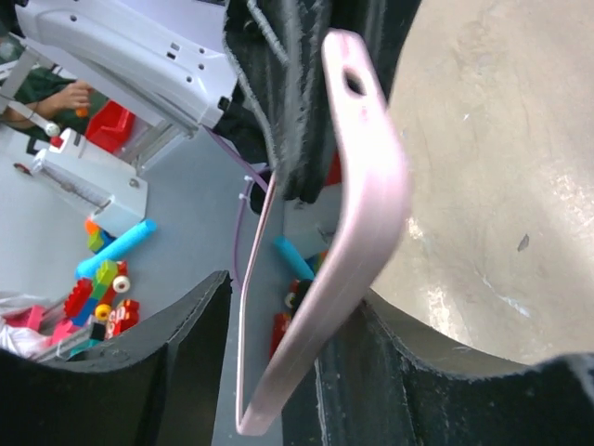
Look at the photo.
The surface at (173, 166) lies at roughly 31.1 in from the camera.
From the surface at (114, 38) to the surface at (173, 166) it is 17.1 in.
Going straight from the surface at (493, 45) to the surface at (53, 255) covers 106.3 in.
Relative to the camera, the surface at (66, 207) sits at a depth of 105.7 in.
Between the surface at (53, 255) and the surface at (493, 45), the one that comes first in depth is the surface at (493, 45).
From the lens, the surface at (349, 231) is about 2.9 in away.
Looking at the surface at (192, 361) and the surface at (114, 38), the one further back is the surface at (114, 38).
